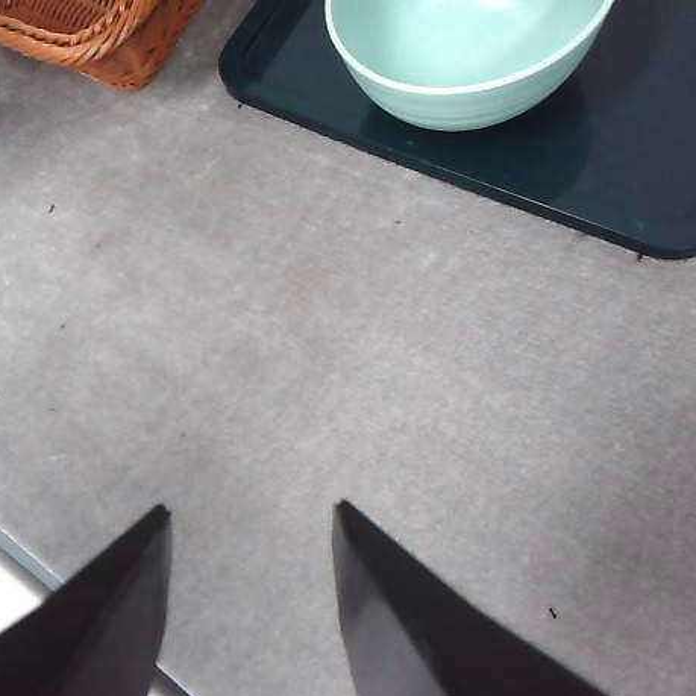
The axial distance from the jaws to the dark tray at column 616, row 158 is 8.2 inches.
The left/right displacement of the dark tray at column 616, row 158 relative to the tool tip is 6.3 inches right.
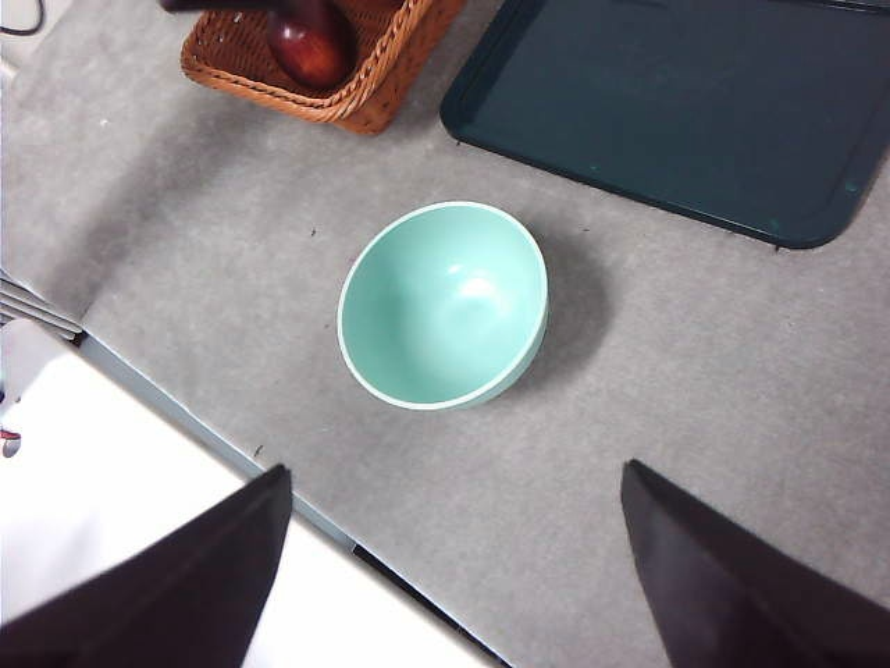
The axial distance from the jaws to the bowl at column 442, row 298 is 10.6 inches.
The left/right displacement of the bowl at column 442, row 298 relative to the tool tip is 0.3 inches left.
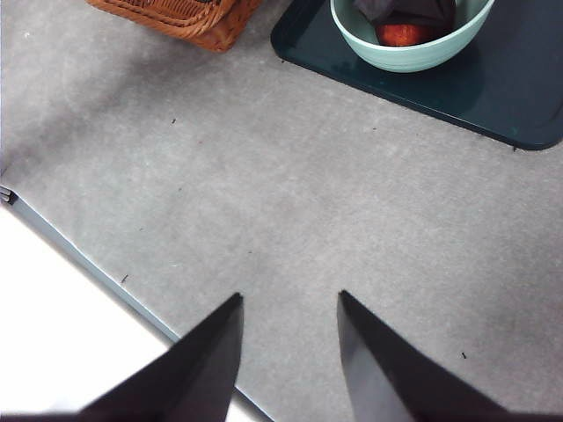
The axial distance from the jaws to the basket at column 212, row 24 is 10.8 inches.
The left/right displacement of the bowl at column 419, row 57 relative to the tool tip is 3.6 inches right.
